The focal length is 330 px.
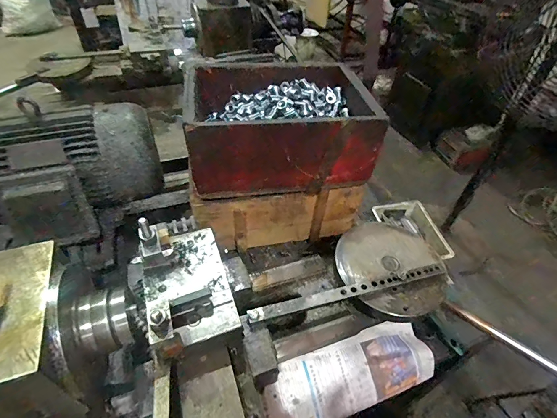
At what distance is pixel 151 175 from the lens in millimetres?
631

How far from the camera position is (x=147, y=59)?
104.0 cm

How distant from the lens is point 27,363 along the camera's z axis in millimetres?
293

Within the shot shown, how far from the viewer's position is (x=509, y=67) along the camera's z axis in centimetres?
181.4

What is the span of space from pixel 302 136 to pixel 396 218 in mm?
386

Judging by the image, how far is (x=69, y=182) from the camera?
1.733ft

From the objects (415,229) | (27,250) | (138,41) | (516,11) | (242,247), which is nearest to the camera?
(27,250)

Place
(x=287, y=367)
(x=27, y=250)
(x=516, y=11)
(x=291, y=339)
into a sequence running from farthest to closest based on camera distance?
1. (x=516, y=11)
2. (x=287, y=367)
3. (x=291, y=339)
4. (x=27, y=250)

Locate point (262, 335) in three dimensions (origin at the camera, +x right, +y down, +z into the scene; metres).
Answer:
(-0.023, 0.182, 0.472)

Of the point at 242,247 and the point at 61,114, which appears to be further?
the point at 242,247

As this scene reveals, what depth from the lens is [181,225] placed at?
0.569m

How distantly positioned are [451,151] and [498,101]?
412mm

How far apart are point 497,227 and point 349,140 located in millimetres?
1761

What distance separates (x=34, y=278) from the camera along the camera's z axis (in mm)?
351

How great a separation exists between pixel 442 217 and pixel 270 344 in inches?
74.32

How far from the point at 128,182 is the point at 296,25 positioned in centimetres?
99.9

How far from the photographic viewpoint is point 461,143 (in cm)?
232.6

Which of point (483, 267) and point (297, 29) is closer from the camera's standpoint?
point (297, 29)

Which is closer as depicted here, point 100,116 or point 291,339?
point 291,339

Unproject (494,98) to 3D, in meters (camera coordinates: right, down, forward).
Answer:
(1.383, -0.707, 2.112)

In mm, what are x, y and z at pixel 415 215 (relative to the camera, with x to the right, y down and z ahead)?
(344, 17, 826)

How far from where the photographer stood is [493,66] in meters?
1.870

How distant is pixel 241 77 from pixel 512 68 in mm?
1840
